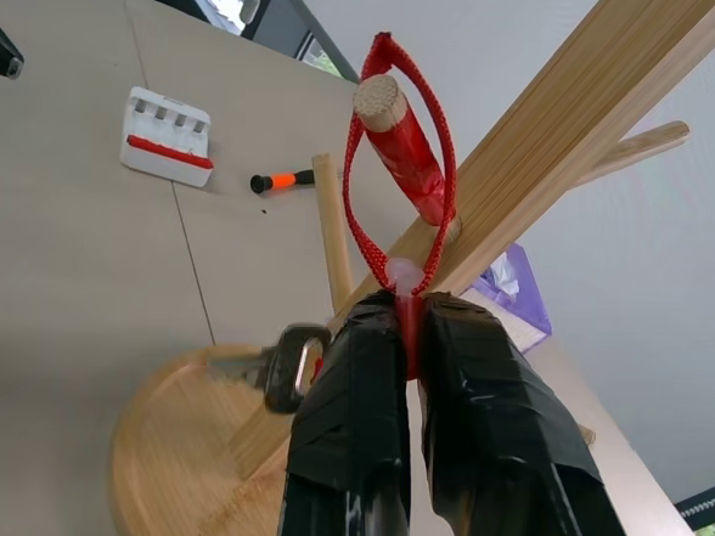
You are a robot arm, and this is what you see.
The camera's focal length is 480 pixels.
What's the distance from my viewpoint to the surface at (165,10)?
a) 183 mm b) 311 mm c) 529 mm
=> c
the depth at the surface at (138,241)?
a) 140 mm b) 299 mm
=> b
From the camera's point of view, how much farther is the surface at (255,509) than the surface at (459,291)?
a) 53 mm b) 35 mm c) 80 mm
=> c
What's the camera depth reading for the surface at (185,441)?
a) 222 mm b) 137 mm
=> a
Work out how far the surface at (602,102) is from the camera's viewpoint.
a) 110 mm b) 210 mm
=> a
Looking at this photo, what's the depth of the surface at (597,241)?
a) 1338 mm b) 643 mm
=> b
